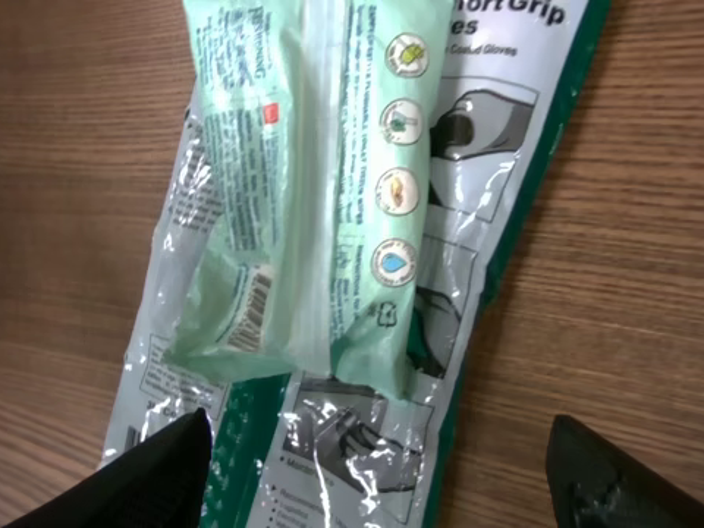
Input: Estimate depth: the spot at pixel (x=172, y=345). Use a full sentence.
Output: From the viewpoint of this photo, the spot at pixel (x=172, y=345) is 5.7 inches away.
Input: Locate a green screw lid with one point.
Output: I don't see a green screw lid.
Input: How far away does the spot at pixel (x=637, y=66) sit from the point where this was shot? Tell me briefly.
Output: The spot at pixel (x=637, y=66) sits 5.1 inches from the camera.
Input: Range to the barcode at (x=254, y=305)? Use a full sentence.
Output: From the viewpoint of this photo, the barcode at (x=254, y=305) is 5.6 inches away.
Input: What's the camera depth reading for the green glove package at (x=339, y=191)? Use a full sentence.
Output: From the look of it, the green glove package at (x=339, y=191) is 5.1 inches from the camera.
